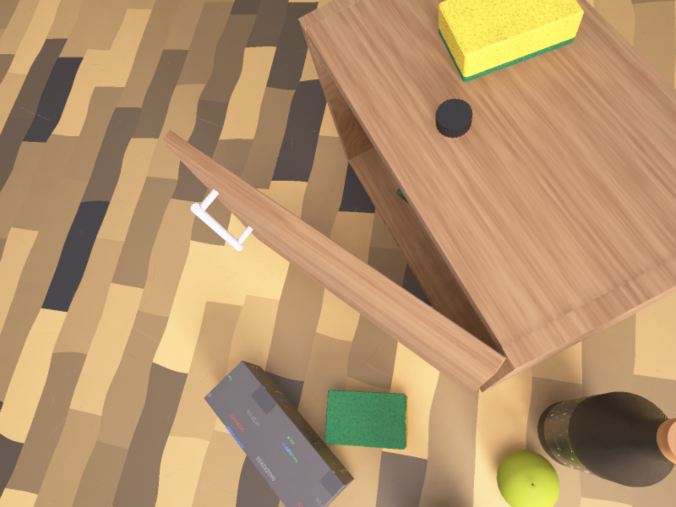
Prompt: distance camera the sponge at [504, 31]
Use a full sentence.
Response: The distance between the lens and the sponge at [504, 31] is 407mm.

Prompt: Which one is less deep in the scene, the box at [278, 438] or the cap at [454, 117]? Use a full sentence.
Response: In the comparison between the box at [278, 438] and the cap at [454, 117], the closer to the camera is the cap.

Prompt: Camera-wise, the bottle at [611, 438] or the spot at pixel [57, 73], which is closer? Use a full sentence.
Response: In the depth comparison of the bottle at [611, 438] and the spot at pixel [57, 73], the closer one is the bottle at [611, 438].

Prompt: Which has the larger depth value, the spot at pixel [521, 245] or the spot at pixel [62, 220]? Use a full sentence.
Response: Of the pair the spot at pixel [521, 245] and the spot at pixel [62, 220], the one farther out is the spot at pixel [62, 220].

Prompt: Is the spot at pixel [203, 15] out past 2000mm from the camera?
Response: no

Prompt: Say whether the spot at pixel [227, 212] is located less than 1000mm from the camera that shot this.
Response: yes

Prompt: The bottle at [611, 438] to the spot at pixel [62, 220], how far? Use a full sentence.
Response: The Euclidean distance from the bottle at [611, 438] to the spot at pixel [62, 220] measures 860mm.

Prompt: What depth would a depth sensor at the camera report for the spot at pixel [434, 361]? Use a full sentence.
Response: Seen from the camera, the spot at pixel [434, 361] lies at a depth of 557mm.

